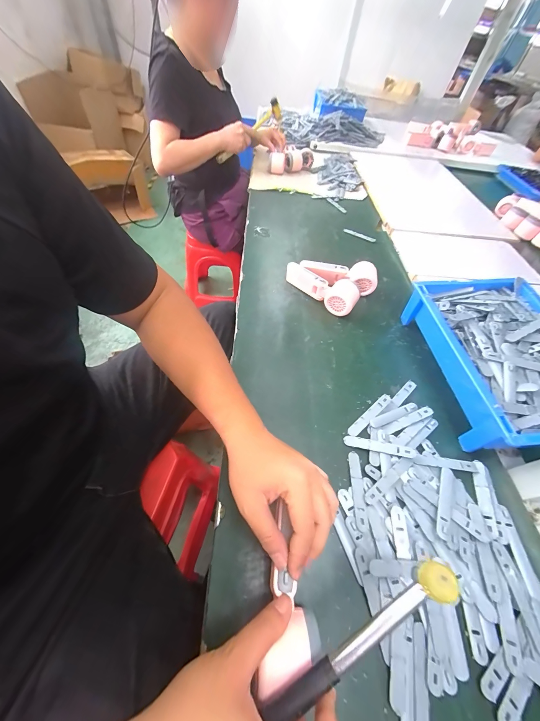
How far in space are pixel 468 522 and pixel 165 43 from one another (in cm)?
133.8

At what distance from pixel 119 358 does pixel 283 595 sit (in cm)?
45.8

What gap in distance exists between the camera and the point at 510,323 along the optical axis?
437 mm

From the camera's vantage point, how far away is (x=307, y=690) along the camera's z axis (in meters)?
0.19

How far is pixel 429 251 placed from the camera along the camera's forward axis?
80.6 cm

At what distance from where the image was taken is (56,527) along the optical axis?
30.3 cm

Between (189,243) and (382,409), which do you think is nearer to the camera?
(382,409)

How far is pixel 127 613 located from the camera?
1.033 ft

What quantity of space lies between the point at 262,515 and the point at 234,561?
8.7 centimetres

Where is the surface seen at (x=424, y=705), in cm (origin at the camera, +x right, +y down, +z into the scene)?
(14.1, 31.5, 23.7)

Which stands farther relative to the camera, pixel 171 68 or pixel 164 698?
pixel 171 68

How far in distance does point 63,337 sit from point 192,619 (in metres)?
0.38

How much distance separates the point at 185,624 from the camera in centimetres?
32.6

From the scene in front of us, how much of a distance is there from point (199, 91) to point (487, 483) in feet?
4.18

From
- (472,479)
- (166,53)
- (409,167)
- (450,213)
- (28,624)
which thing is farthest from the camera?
(409,167)

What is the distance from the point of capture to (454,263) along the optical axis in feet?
2.63

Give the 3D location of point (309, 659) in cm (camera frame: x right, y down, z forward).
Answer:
(3.2, 24.3, 21.1)

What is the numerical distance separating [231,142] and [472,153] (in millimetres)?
1142

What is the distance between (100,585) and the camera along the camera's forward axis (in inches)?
12.64

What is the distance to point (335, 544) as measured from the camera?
308 mm

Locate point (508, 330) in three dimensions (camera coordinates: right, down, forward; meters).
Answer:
(0.395, -0.050, 0.429)

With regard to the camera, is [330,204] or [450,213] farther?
[450,213]

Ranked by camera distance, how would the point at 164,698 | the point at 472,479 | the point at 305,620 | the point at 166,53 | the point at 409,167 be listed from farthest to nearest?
the point at 409,167 → the point at 166,53 → the point at 472,479 → the point at 305,620 → the point at 164,698
